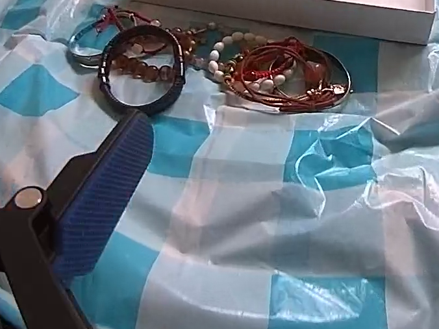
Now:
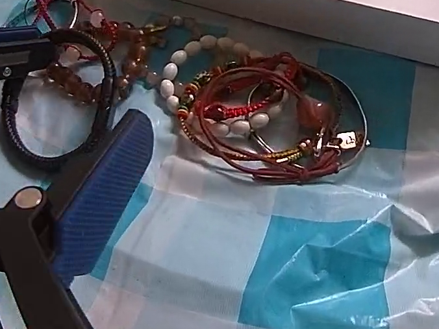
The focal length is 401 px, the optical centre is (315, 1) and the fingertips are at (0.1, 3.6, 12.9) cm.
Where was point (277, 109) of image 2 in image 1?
[289, 72]
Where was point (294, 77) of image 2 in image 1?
[300, 52]
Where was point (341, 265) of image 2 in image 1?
[342, 151]
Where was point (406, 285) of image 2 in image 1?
[386, 165]
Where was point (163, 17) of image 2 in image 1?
[201, 24]
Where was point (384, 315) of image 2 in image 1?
[373, 177]
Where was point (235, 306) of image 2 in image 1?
[280, 173]
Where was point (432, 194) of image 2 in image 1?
[397, 113]
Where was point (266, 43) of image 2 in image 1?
[277, 34]
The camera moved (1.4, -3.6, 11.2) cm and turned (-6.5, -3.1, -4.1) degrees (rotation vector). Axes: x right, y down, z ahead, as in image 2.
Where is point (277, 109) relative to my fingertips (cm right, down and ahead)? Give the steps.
In image 1: (289, 72)
Lens distortion: small
Without the rotation = (289, 72) rotated by (6.5, 3.1, 4.1) degrees = (308, 25)
Disparity in y = 25 − 109 = -84 px
Pixels from centre = 25 − 1 = 24 px
Depth = (focal length × move down − pixels from centre × move ahead) / disparity = (401 × (-3.6) − 24 × 11.2) / (-84) = (-1443.6 − 268.8) / (-84) = -1712.4 / (-84) = 20.4 cm
Right of the camera = (x − centre x) × depth / focal length = (277 − 315) × 20.4 / 401 = -1.9 cm
Down from the camera = (y − centre y) × depth / focal length = (109 − 1) × 20.4 / 401 = 5.5 cm
From the fingertips = (right, down, depth) − fingertips = (-1.9, 5.5, 20.4) − (0.1, 3.6, 12.9) = (-2.0, 1.9, 7.5) cm
Is that point where the fingertips would close? no
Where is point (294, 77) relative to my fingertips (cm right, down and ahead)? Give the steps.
In image 1: (300, 52)
Lens distortion: small
Without the rotation = (300, 52) rotated by (6.5, 3.1, 4.1) degrees = (320, 6)
Disparity in y = 6 − 77 = -71 px
Pixels from centre = 6 − 1 = 5 px
Depth = (focal length × move down − pixels from centre × move ahead) / disparity = (401 × (-3.6) − 5 × 11.2) / (-71) = (-1443.6 − 56) / (-71) = -1499.6 / (-71) = 21.1 cm
Right of the camera = (x − centre x) × depth / focal length = (294 − 315) × 21.1 / 401 = -1.1 cm
Down from the camera = (y − centre y) × depth / focal length = (77 − 1) × 21.1 / 401 = 4.0 cm
From the fingertips = (right, down, depth) − fingertips = (-1.1, 4.0, 21.1) − (0.1, 3.6, 12.9) = (-1.2, 0.4, 8.2) cm
Is that point where the fingertips would close? no
